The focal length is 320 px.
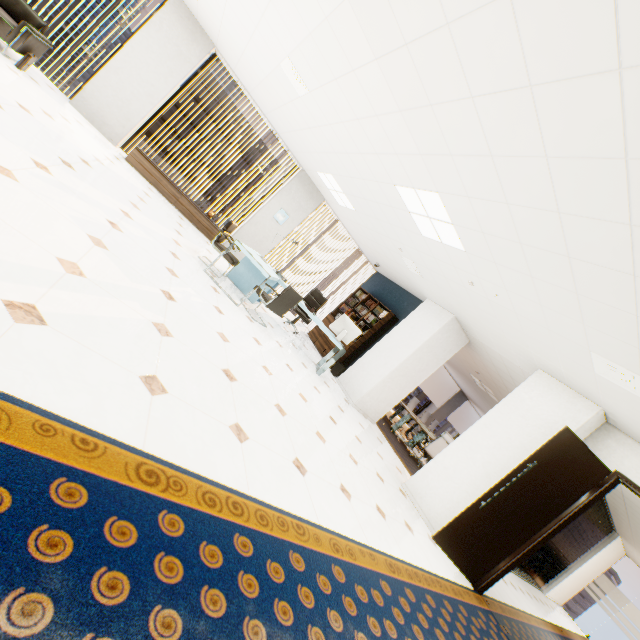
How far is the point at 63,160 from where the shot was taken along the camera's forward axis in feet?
12.1

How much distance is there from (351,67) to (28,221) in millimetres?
3281

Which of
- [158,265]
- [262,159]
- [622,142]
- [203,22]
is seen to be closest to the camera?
[622,142]

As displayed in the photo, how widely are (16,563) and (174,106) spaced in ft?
215

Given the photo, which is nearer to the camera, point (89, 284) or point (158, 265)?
point (89, 284)

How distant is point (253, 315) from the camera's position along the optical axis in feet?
19.0

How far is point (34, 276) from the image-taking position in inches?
73.9

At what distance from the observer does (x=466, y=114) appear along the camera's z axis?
8.43 feet

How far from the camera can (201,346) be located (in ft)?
9.95

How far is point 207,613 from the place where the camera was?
1253 mm

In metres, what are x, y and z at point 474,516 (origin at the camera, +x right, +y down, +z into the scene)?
(2.17, 2.75, 4.48)

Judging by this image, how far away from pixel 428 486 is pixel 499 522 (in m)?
1.06

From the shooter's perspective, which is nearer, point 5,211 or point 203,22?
point 5,211

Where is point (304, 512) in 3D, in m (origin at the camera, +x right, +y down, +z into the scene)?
(-0.11, 1.42, 2.37)

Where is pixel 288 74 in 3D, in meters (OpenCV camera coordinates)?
(-0.47, -3.66, 4.77)

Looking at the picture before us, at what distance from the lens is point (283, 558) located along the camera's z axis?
1.82 meters

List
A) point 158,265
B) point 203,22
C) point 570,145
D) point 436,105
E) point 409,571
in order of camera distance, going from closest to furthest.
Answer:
point 570,145 < point 436,105 < point 409,571 < point 158,265 < point 203,22

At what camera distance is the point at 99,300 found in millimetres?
2230

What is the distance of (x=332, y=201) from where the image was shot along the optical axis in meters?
8.40

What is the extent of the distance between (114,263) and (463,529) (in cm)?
541

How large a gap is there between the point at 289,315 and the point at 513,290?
21.8 feet

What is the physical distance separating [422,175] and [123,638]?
4305mm

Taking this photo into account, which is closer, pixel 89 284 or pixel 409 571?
pixel 89 284
